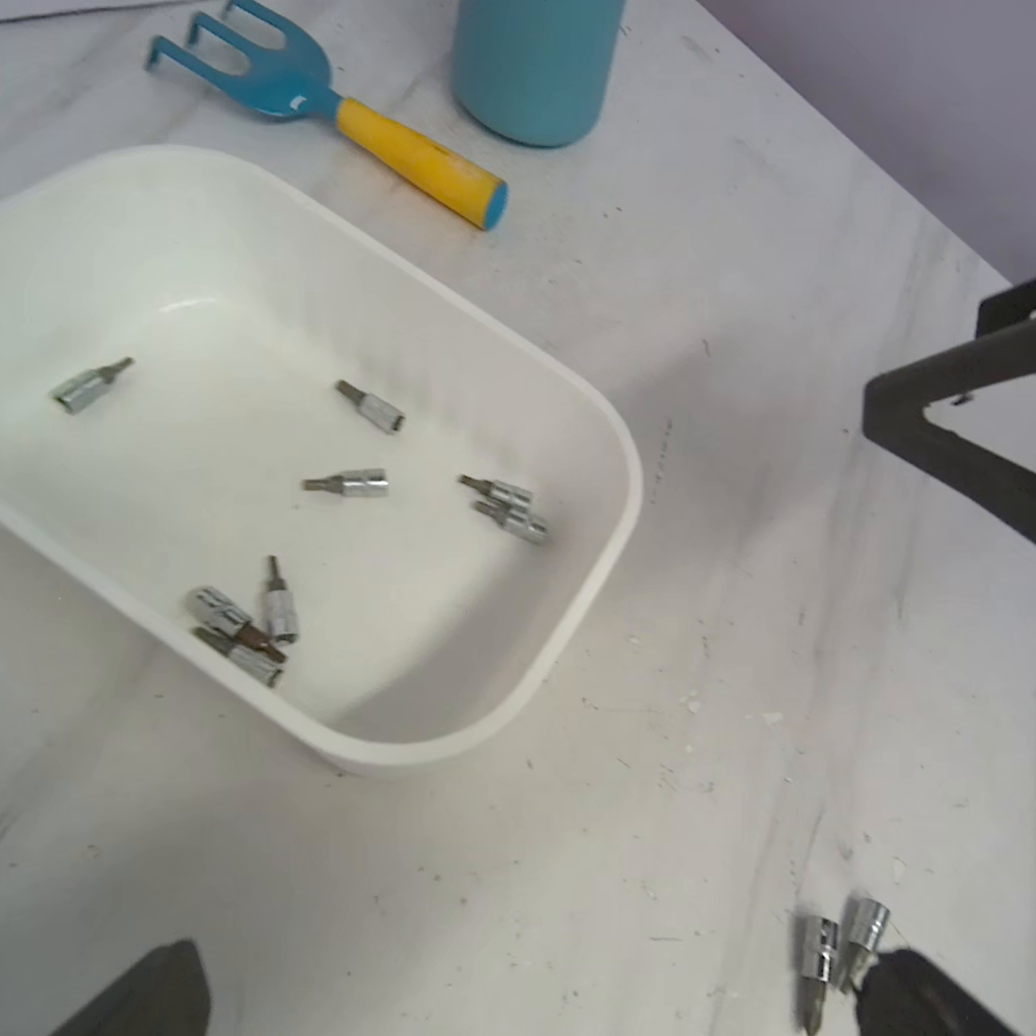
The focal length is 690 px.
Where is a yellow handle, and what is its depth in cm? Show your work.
Position in the image: (460, 184)
Endpoints: (340, 104), (502, 212)
Apparent size = √((502 − 340)² + (212 − 104)²) = 195 px
True size ≈ 10.6 cm
Distance = focal length × true size ÷ apparent size = 690 × 10.6 ÷ 195 = 37.5 cm
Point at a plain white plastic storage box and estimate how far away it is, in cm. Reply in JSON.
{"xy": [168, 260], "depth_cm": 29.6}
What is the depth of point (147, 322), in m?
0.30
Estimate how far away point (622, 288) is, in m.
0.40
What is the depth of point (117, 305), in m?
0.29
